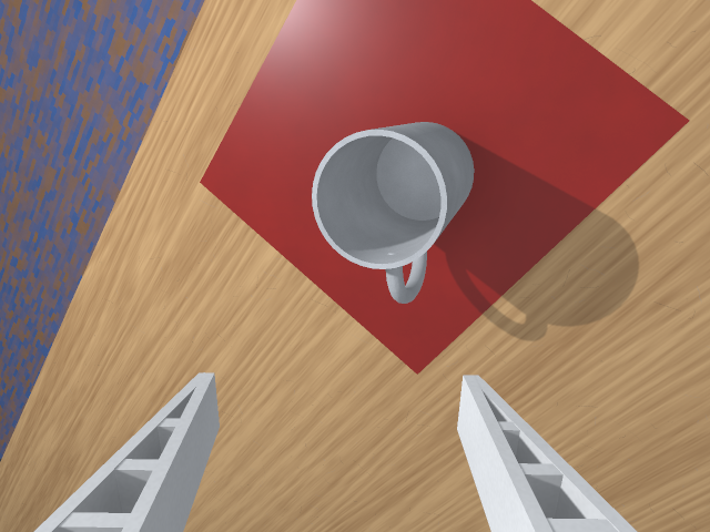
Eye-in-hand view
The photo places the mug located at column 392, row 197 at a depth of 362 mm.
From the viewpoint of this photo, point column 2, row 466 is 696 mm away.
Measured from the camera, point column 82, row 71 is 1308 mm away.
